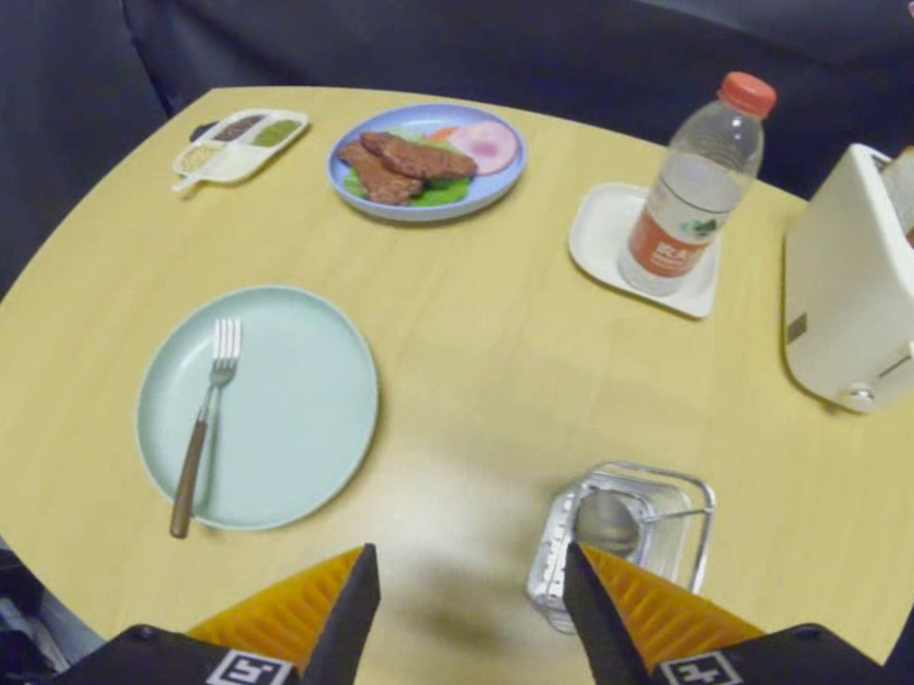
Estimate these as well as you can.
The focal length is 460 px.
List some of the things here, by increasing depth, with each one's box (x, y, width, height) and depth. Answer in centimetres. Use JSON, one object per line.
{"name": "plastic water bottle", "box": [618, 72, 159, 224], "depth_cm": 22.7}
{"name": "clear glass cup", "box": [526, 462, 189, 172], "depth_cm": 26.6}
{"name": "light green plate", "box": [134, 286, 245, 245], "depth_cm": 31.0}
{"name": "fork with wooden handle", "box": [170, 319, 72, 219], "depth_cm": 33.9}
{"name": "brown meat patty", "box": [338, 142, 85, 64], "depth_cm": 39.4}
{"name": "brown meat patty", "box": [359, 132, 117, 48], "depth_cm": 40.0}
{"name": "blue plate", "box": [328, 103, 198, 119], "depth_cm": 41.6}

